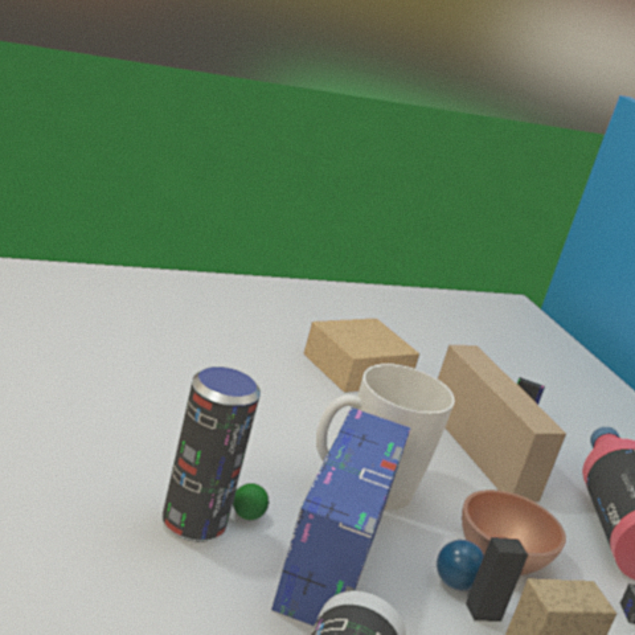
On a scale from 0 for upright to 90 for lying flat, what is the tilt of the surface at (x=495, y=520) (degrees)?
33
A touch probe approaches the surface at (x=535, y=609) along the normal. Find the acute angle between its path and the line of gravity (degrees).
90
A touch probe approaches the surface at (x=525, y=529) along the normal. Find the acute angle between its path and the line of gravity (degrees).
58
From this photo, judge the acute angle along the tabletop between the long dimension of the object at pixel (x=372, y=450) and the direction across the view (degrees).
76
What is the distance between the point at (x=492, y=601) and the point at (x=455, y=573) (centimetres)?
4
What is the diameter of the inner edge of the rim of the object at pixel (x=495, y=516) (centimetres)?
8
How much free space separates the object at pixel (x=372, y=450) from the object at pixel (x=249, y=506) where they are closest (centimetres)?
4
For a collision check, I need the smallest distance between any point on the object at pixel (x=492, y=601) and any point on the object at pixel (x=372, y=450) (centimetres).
9
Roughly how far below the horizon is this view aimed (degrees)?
24
